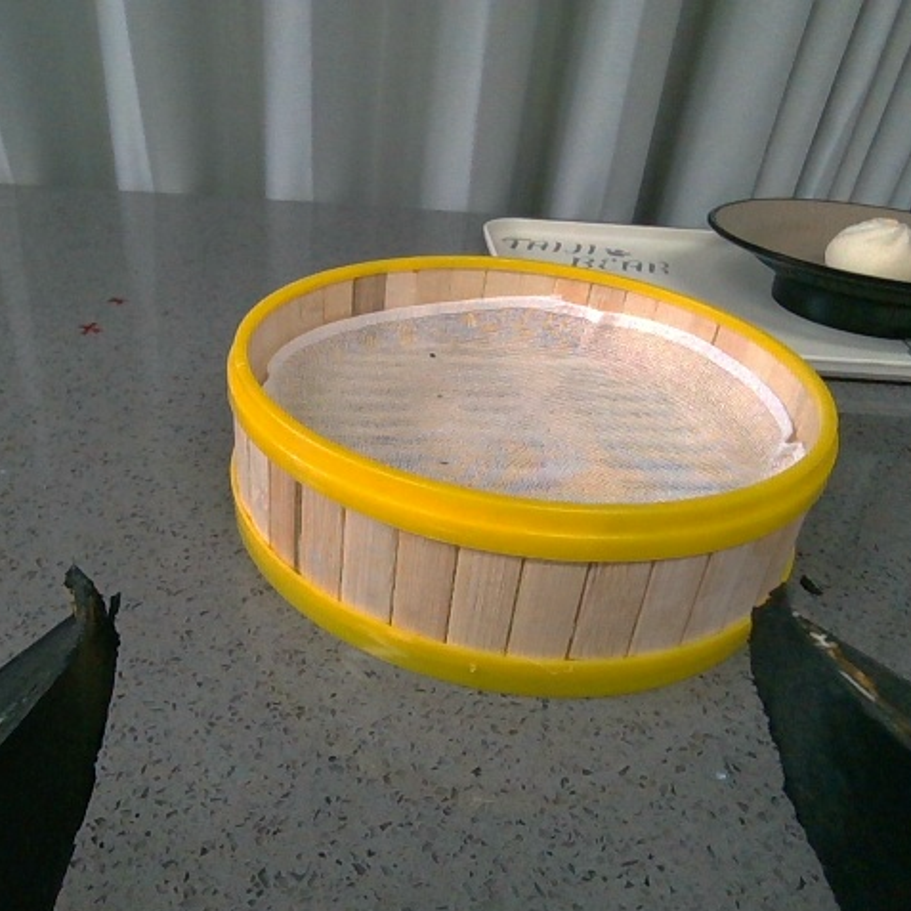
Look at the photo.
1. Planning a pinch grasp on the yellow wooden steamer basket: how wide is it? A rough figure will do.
176 mm
